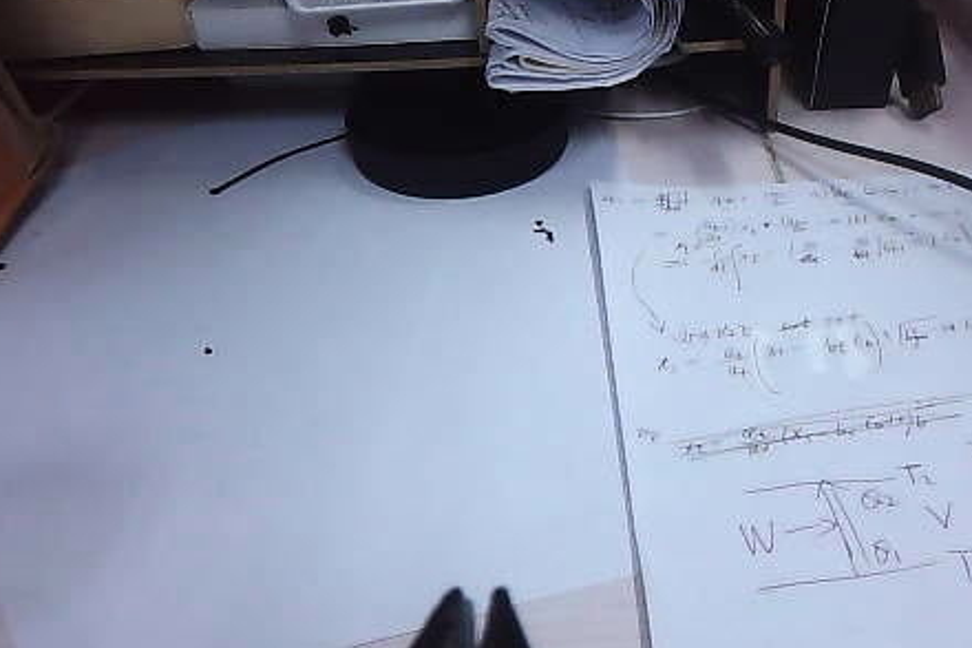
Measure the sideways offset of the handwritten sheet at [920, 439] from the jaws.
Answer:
Right by 0.106 metres
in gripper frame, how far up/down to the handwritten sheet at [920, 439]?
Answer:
Down by 0.130 metres
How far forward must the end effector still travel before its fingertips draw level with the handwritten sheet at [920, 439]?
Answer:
0.157 metres
